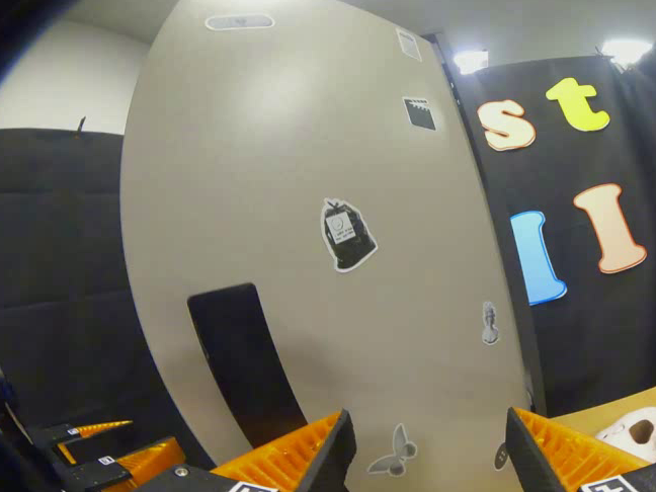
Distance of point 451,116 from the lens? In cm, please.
36.0 cm
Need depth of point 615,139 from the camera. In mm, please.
715 mm
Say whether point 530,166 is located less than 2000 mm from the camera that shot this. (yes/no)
yes
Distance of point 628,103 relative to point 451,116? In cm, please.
101.8 cm
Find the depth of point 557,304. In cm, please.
75.6 cm
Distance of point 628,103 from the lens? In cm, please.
67.9 cm
